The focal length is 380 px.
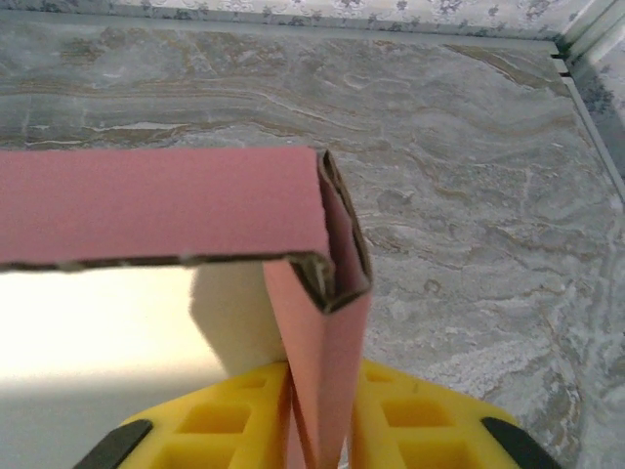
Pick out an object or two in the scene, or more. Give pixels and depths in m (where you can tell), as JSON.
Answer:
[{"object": "long pink wall", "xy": [156, 205], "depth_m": 0.050}, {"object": "doubled pink side wall", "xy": [327, 362]}]

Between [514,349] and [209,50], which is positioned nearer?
[514,349]

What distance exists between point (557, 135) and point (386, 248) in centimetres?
24.8

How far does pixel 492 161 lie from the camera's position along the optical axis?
368 mm

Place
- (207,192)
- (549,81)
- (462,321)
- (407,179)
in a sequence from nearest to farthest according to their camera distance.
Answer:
1. (207,192)
2. (462,321)
3. (407,179)
4. (549,81)

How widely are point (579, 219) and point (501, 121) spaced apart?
0.401 ft

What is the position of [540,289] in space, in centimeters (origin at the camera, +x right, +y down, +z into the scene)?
(19.4, 4.7, 32.4)

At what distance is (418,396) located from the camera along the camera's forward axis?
0.072 meters

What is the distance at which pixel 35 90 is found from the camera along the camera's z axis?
0.984 ft

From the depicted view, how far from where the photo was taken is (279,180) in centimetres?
5.5

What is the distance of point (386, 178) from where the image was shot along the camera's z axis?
0.335m

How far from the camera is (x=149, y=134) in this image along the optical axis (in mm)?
305

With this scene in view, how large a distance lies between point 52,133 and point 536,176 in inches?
16.85

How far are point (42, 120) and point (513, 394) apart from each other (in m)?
0.416

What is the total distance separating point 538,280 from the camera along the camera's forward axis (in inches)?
12.88

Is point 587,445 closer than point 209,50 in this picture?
Yes

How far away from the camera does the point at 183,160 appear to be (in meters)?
0.058

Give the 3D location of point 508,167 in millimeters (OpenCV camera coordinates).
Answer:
(189, -65, 368)
